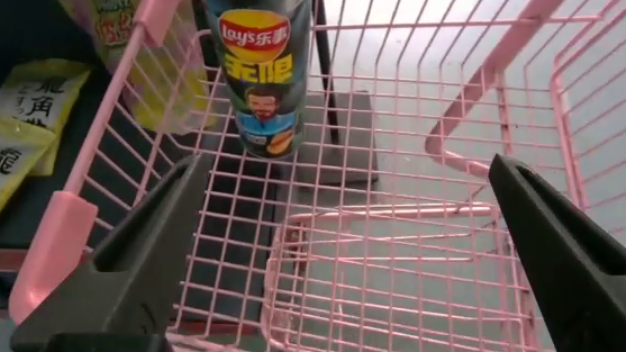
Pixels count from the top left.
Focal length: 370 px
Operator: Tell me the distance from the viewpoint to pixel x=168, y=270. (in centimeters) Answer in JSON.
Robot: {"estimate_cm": 9.1}
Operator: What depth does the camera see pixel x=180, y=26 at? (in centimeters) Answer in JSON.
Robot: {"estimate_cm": 39.4}
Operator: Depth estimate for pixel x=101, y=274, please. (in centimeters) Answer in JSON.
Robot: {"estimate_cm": 7.4}
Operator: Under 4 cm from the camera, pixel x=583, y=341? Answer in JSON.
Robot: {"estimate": false}
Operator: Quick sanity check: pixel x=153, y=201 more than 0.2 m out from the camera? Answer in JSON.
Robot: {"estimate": false}
